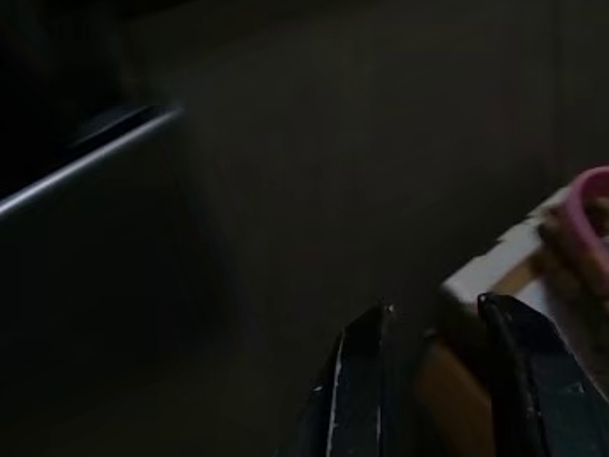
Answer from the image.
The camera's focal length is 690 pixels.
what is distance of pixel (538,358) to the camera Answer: ~8.7 centimetres
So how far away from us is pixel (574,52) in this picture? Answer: ~75.4 centimetres
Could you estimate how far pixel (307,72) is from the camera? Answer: ~60.1 centimetres
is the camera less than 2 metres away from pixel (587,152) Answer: yes
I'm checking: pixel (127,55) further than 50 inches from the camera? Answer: no
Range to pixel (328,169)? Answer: ~65.8 centimetres
